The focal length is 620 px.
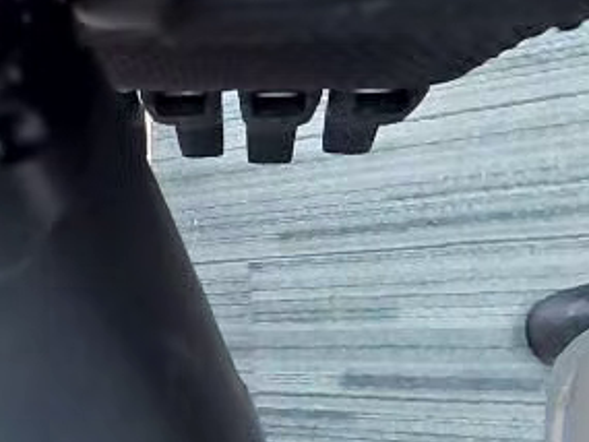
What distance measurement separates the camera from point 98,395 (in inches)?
2.06

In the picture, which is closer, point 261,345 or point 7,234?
point 7,234

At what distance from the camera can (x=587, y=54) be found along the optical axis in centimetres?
57.7

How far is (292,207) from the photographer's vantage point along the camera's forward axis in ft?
2.107

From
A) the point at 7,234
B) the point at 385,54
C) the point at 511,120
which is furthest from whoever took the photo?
the point at 511,120

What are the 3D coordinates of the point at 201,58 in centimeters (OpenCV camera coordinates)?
(-1.0, -1.7, 6.6)

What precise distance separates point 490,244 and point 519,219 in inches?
1.22

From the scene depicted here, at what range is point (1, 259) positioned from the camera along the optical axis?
0.046m

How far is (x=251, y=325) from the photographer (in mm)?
645

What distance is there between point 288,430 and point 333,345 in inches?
3.89

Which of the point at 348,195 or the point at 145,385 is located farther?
the point at 348,195

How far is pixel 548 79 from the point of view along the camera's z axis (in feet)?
1.915

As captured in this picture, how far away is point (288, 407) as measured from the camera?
625 millimetres

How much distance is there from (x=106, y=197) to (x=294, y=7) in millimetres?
23

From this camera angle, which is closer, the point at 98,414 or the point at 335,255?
the point at 98,414

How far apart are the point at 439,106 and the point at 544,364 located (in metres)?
0.244

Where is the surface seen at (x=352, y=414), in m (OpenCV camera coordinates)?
(0.055, 0.185, 0.606)

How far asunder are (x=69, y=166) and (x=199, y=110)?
6.7cm

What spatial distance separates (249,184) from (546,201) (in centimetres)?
27.3

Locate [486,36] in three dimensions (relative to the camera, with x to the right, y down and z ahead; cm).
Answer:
(1.9, -1.9, 6.9)

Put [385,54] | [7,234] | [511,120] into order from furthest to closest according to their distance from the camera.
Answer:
[511,120], [385,54], [7,234]

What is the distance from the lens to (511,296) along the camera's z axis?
0.576 m

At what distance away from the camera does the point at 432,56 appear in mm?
74
